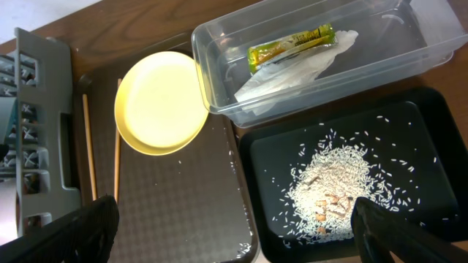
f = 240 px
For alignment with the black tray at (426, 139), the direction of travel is right.
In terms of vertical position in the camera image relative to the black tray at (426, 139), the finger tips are further down.
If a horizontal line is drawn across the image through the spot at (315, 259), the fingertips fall above it.
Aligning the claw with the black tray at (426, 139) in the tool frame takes 10.4in to the right and 2.9in down.
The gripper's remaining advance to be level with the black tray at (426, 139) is 8.6in.
